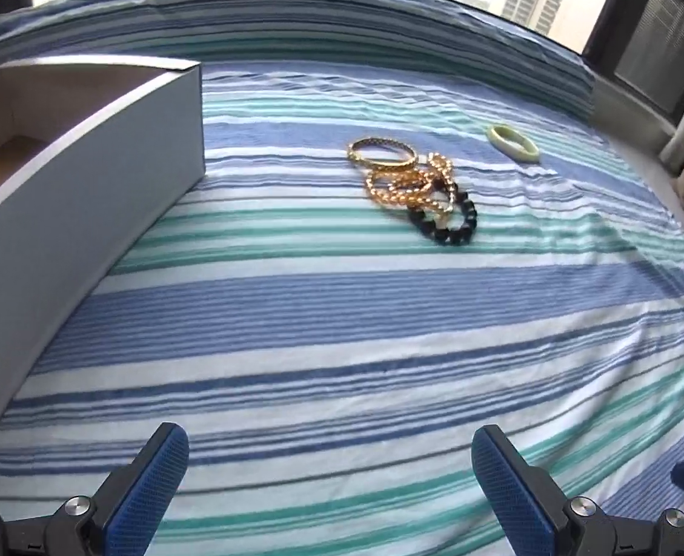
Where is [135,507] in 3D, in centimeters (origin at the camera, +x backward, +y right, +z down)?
(-6.5, -4.9, 5.2)

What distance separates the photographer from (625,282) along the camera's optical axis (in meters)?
0.32

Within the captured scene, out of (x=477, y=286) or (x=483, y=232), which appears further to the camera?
(x=483, y=232)

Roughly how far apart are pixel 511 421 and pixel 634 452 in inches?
5.14

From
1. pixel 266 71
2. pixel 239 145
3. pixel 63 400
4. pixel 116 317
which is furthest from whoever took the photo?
pixel 266 71

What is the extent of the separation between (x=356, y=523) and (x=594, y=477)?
0.557 ft

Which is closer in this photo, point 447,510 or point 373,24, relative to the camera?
point 447,510

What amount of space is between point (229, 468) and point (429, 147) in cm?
35.8

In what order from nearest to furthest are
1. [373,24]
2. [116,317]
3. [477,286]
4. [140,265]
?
[116,317] < [140,265] < [477,286] < [373,24]

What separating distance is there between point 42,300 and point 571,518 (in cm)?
24.7

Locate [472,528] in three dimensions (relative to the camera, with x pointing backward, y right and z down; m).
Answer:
(-0.157, 0.072, 0.130)

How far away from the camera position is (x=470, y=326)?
24.1 centimetres

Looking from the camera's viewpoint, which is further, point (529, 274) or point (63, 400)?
point (529, 274)

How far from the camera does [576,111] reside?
2.142 feet

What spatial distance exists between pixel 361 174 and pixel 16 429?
0.33 m

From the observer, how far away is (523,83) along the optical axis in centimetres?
60.2

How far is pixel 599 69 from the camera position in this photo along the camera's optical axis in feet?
2.32

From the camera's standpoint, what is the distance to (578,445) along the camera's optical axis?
198 mm

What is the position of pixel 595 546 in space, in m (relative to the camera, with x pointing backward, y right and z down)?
(-0.048, 0.053, 0.052)

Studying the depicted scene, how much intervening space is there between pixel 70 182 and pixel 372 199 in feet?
0.73

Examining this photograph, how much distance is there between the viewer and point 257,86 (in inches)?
16.30

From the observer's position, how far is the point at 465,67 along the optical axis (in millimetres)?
568

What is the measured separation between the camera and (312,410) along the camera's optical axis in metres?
0.19
